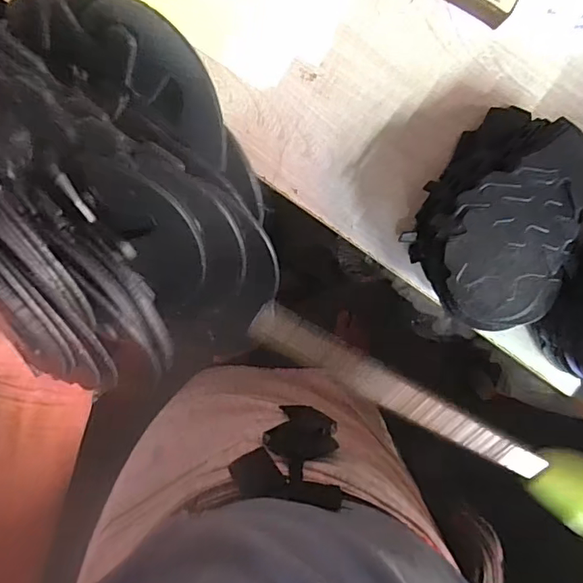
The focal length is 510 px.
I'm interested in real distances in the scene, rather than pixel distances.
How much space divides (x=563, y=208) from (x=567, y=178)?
25mm

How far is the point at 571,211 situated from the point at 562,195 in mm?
15

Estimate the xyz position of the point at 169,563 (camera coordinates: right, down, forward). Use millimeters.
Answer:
(-70, 155, 301)

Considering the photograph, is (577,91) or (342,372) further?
(577,91)

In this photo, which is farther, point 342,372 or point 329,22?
point 329,22

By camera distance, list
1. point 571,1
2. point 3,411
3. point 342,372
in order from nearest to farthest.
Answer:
point 342,372 < point 3,411 < point 571,1

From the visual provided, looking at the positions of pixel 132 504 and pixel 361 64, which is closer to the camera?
pixel 132 504

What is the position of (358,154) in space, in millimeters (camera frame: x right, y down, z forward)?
(69, -141, 512)

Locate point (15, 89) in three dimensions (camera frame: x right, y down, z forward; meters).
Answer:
(-0.103, -0.076, 0.191)

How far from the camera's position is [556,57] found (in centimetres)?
50.4

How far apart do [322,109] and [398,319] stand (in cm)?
85.1

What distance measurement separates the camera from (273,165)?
1.656ft

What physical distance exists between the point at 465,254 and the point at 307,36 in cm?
27.5

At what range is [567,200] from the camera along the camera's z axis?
411 mm

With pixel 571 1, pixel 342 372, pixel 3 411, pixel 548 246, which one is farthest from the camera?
pixel 571 1

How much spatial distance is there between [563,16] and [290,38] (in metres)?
0.282

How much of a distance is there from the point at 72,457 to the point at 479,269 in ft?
1.088

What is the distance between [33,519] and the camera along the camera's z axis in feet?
0.960

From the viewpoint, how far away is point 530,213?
414 mm

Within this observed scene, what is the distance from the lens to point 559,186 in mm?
411

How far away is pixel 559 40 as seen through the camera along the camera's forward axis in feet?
1.644

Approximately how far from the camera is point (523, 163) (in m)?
0.412

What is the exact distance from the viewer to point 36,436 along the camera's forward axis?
0.950 ft
